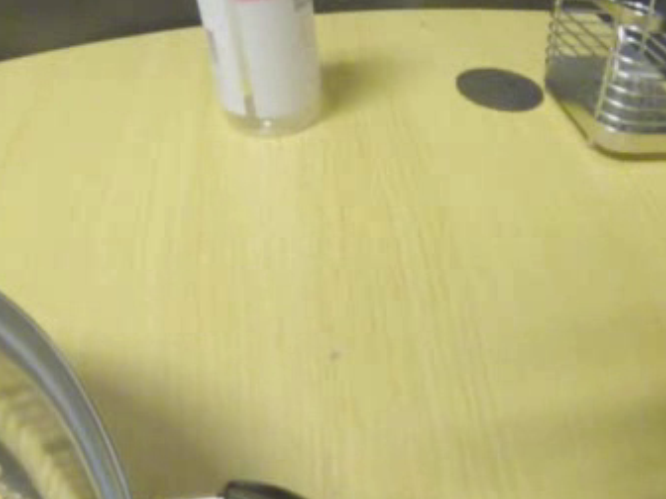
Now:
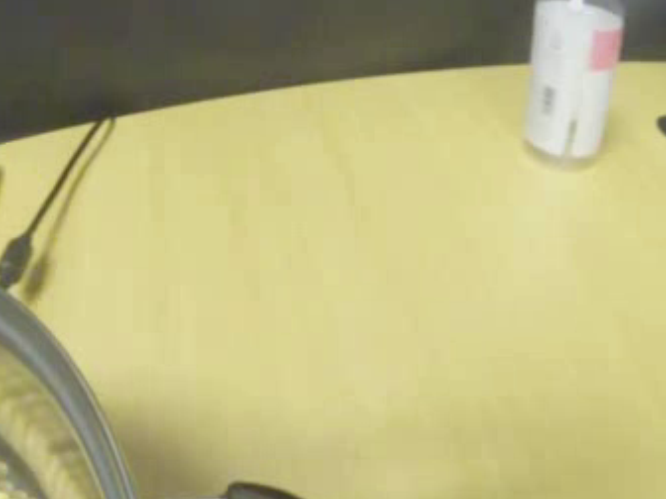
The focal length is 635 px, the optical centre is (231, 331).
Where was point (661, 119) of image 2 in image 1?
[465, 74]
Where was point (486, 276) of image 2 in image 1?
[49, 265]
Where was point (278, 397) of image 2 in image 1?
out of view
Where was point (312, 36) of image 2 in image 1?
out of view
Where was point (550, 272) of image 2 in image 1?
[126, 264]
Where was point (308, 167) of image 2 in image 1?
out of view
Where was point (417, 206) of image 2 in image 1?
[46, 182]
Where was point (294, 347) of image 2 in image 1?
out of view
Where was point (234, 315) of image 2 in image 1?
out of view
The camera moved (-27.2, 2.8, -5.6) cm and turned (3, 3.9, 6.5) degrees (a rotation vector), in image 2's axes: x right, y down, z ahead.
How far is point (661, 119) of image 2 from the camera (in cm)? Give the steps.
In image 1: (465, 74)
Lens distortion: too large to triangulate
Estimated depth ≈ 44.3 cm
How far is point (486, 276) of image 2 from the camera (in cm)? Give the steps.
In image 1: (49, 265)
Lens distortion: too large to triangulate
Estimated depth ≈ 36.3 cm
